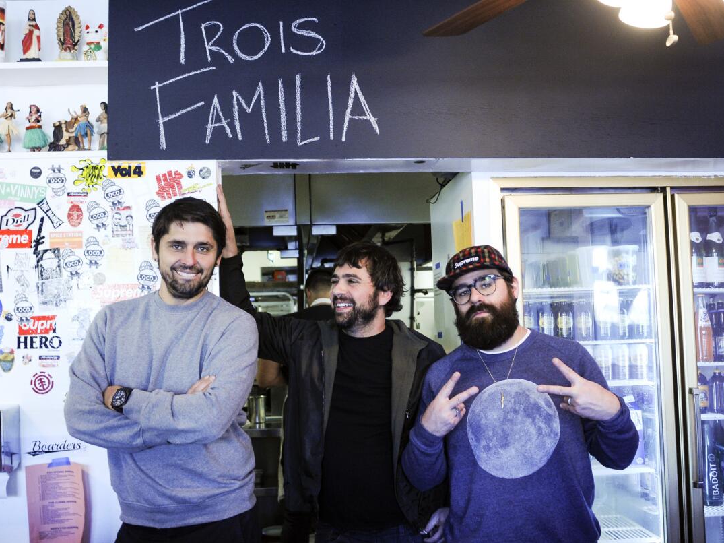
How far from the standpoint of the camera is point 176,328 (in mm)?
2091

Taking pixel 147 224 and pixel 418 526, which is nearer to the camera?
pixel 418 526

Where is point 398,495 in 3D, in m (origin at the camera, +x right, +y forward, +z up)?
(0.13, 2.23, -0.77)

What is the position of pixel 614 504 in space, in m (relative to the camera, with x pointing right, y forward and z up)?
(1.34, 3.40, -1.23)

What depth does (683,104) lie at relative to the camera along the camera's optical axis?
2.93m

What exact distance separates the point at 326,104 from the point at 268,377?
1524mm

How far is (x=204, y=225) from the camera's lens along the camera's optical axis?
2.16 m

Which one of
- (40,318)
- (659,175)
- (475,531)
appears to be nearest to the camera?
(475,531)

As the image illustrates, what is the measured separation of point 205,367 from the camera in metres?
2.04

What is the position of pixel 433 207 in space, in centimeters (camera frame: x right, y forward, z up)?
(44, 398, 39)

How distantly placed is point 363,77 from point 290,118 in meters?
0.36

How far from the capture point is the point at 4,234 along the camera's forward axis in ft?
8.76

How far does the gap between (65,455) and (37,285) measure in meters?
0.70

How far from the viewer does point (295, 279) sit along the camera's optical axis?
7.42 meters

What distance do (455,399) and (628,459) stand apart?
64 centimetres

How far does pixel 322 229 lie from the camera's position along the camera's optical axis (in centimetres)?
506

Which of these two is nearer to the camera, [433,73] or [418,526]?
[418,526]

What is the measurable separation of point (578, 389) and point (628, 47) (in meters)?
1.80

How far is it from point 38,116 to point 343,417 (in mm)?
1842

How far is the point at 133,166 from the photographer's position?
2.68 meters

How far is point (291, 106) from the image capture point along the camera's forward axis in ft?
8.96

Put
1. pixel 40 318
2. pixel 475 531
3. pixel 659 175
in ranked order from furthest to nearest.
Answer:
1. pixel 659 175
2. pixel 40 318
3. pixel 475 531

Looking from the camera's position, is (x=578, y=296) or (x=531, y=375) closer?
(x=531, y=375)
